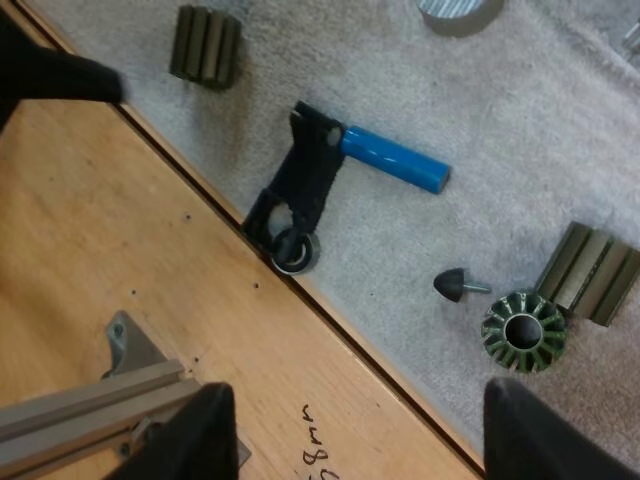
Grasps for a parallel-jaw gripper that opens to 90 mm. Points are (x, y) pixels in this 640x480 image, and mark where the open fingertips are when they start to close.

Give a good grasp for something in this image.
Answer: [[472, 300], [582, 356]]

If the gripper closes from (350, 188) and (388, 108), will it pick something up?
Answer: Yes

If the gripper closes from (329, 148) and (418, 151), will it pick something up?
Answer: No

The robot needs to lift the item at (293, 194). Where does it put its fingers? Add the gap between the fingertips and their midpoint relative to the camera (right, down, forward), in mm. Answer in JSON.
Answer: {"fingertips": [[266, 146], [349, 220]], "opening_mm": 75, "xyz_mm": [-13, -43, 382]}

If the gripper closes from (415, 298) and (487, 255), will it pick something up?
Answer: Yes

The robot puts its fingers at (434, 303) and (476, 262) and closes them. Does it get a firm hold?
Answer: Yes

